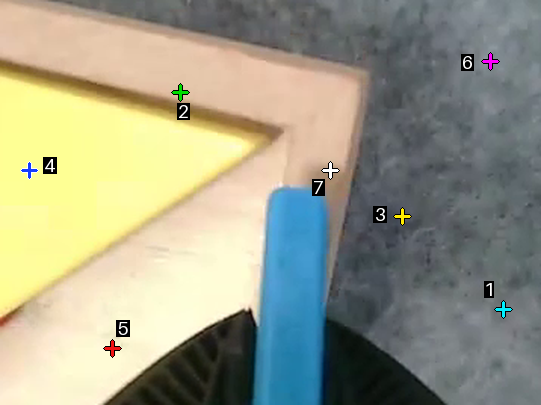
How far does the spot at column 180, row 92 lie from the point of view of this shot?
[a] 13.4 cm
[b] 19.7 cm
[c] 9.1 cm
a
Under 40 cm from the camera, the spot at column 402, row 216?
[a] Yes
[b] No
a
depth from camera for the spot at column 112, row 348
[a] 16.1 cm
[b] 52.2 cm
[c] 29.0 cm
a
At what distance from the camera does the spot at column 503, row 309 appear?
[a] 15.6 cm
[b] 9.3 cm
a
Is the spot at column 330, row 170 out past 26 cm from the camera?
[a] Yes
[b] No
b
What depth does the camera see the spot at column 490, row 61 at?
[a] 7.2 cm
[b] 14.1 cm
b
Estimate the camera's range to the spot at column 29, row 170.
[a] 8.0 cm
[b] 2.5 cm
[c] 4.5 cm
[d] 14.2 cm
d
